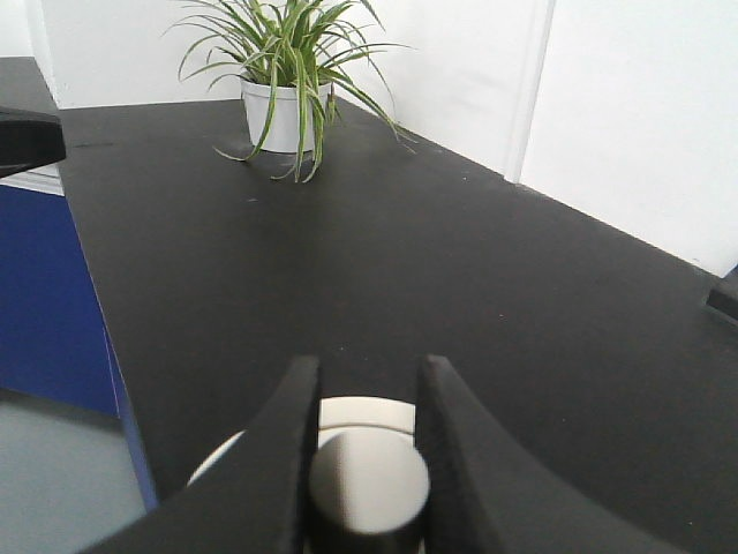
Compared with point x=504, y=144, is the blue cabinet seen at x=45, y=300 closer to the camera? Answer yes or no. no
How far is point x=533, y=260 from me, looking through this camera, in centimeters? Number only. 78.5
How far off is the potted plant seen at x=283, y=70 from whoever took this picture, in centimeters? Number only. 103.6
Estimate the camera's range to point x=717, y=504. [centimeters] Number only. 43.7
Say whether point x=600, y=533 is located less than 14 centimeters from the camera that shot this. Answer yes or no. yes
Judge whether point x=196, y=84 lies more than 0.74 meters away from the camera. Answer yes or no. yes
